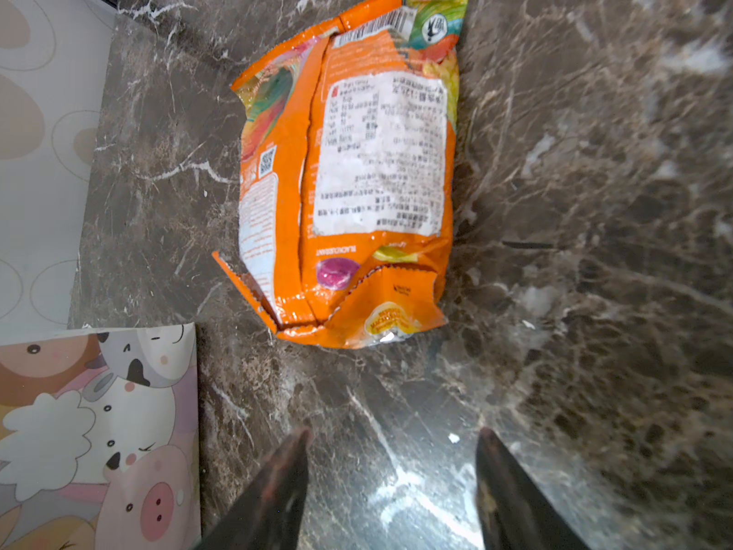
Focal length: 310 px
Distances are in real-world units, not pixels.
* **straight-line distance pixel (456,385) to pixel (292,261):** 8 cm
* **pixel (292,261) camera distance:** 12 cm
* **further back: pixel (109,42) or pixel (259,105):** pixel (109,42)
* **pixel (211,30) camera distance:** 28 cm
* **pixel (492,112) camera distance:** 12 cm
